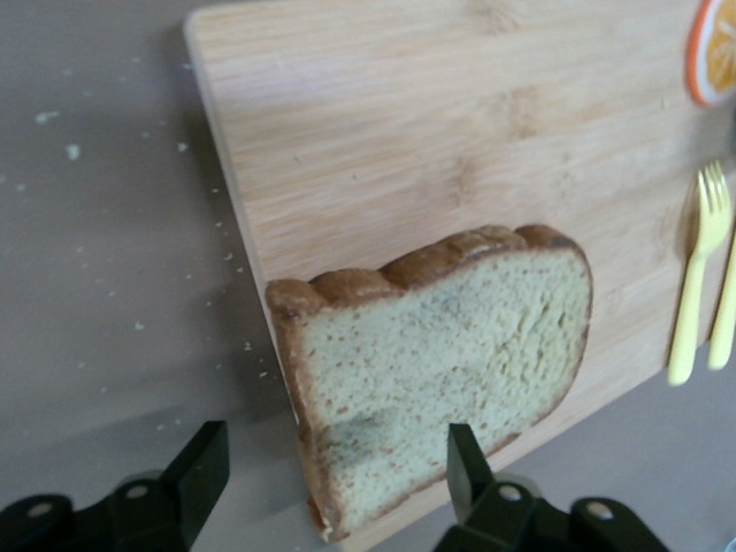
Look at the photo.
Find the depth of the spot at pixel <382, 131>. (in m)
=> 0.145 m, roughly.
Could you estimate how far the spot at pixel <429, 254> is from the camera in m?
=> Around 0.166 m.
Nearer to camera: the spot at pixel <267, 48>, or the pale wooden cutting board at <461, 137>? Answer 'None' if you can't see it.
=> It's the spot at pixel <267, 48>.
